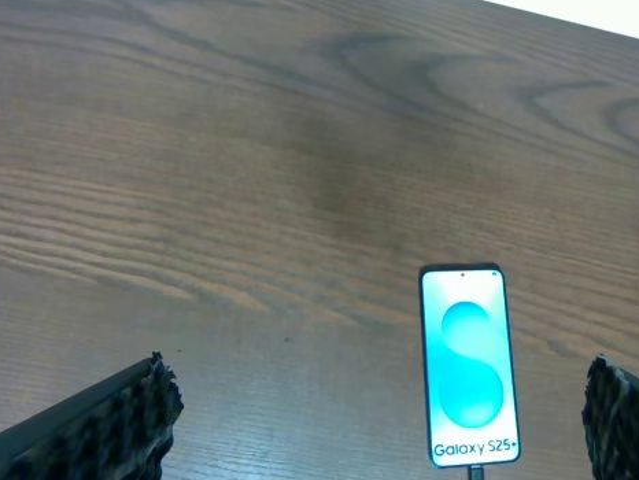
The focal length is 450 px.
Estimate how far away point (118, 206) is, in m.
0.364
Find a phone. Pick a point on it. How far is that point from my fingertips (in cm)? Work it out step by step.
Where the fingertips would meet: pixel (381, 391), depth ~ 9.5 cm
Phone: pixel (462, 296), depth ~ 38.0 cm
Forward = object depth - fingertip depth = 38.0 - 9.5 = 28.5 cm
Right of the fingertips ~ 6.6 cm
Down from the fingertips ~ 2.0 cm
Distance = sqrt(forward**2 + right**2 + down**2) = sqrt(28.5**2 + 6.6**2 + 2.0**2) = 29.3 cm
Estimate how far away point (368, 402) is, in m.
0.357
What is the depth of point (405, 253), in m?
0.390
